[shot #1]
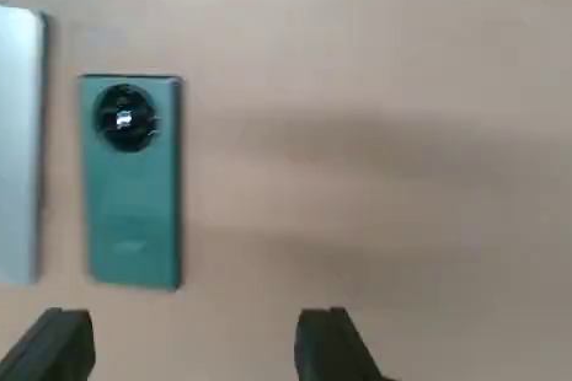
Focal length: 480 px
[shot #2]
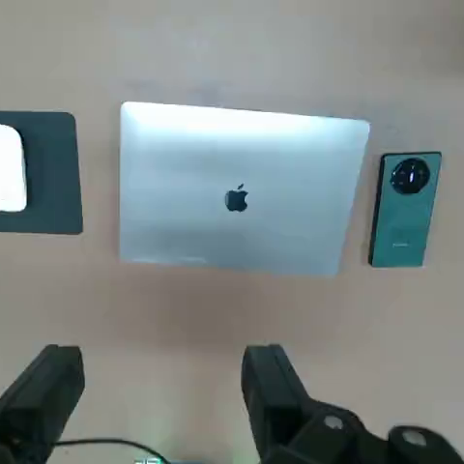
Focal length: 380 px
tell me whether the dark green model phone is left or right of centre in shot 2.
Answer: right
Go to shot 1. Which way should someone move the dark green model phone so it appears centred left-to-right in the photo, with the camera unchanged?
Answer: right
